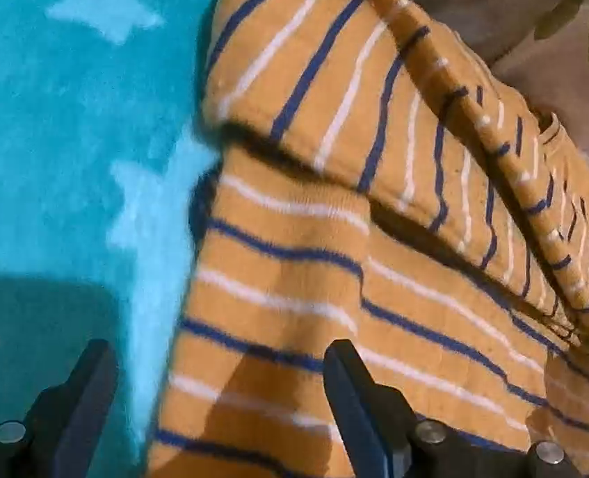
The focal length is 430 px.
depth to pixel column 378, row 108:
0.185 m.
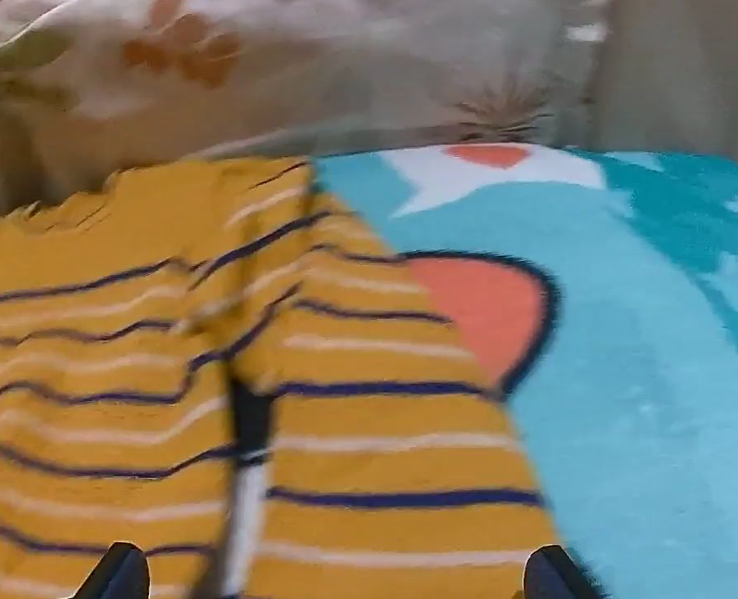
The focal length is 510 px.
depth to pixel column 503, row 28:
0.306 m.
